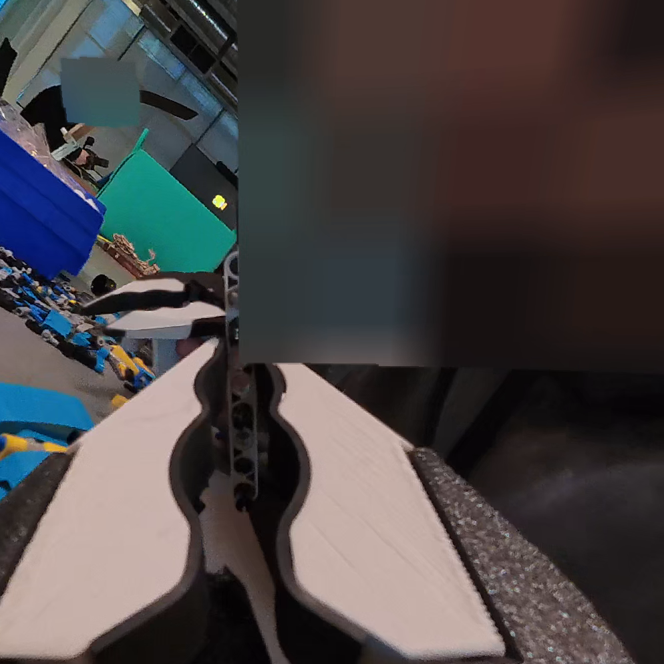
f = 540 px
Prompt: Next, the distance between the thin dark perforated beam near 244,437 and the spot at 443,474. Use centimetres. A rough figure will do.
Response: Roughly 6 cm.

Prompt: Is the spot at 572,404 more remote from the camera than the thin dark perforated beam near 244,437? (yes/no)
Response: Yes.

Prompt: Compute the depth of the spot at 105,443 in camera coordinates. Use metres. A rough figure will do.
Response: Roughly 0.09 m.

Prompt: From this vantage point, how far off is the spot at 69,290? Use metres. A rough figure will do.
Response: Roughly 0.62 m.

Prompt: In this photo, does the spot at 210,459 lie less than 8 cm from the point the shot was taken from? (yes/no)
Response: No.

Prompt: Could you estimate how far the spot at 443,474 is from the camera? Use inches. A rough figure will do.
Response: Roughly 4 in.

